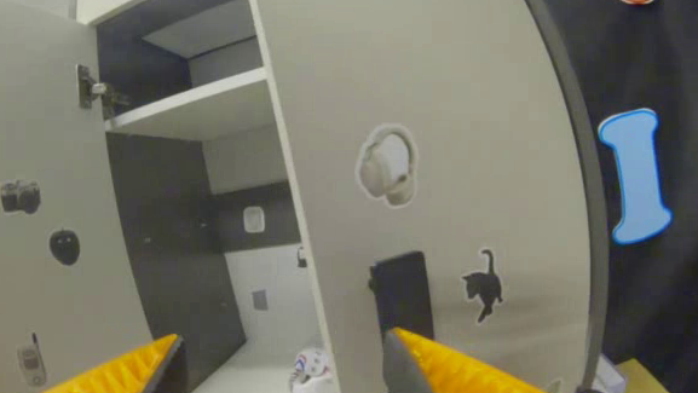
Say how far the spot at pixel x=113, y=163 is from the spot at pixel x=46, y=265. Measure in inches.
7 inches
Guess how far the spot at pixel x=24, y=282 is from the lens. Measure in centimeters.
23 centimeters
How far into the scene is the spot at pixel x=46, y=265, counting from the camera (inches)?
10 inches
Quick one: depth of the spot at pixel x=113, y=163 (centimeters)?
39 centimeters
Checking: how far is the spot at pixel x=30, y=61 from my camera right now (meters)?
0.27 meters
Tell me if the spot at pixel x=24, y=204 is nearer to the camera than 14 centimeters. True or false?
False
